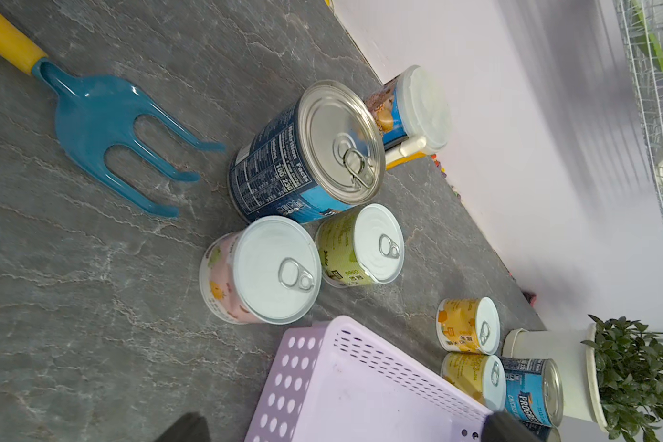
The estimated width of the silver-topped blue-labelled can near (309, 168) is eight centimetres.
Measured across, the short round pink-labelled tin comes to nine centimetres.
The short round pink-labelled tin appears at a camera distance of twenty-two centimetres.
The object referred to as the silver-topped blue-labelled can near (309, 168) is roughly thirteen centimetres long.
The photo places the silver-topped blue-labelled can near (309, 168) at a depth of twenty-one centimetres.
